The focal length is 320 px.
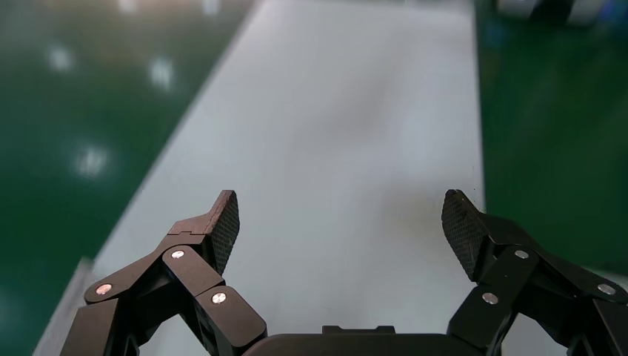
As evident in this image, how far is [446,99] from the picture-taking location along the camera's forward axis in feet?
2.190

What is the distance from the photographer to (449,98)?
672 millimetres

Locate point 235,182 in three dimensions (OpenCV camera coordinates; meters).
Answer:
(-0.132, 0.001, 0.536)

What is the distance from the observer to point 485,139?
0.614 m

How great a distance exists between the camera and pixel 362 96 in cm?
66.3

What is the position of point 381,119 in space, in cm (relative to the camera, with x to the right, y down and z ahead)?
(13.1, -12.1, 62.9)

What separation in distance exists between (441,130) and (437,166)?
0.092m

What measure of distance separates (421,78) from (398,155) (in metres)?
0.228

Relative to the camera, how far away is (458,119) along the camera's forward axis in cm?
63.9

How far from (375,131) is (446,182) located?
15.8 centimetres

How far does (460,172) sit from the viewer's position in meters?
0.566

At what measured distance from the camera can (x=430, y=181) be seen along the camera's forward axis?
1.814ft

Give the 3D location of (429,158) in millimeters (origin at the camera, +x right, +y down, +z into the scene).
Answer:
(206, -43, 581)

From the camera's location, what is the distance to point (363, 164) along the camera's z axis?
568 mm

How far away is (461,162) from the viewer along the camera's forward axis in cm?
57.7
